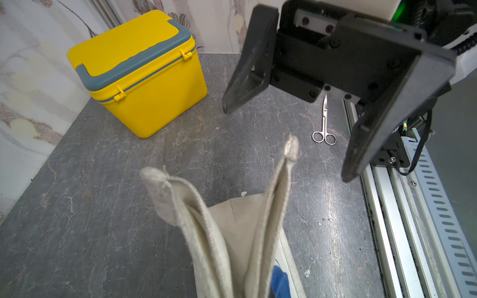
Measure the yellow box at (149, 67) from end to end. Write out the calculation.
Actual size ≈ 18.8 cm
Opposite edges: (97, 100), (194, 40)
Size in the image = √((194 - 97)² + (100 - 40)²) = 114 px
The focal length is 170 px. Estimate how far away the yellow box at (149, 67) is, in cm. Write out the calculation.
Depth = focal length × actual size / size in the image = 170 × 18.8 / 114 = 28.0 cm
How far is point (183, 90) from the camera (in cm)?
34.5
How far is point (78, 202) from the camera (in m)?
0.316
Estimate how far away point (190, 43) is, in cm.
30.5
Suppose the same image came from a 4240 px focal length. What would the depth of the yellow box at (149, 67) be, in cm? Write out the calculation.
Depth = focal length × actual size / size in the image = 4240 × 18.8 / 114 = 699.2 cm
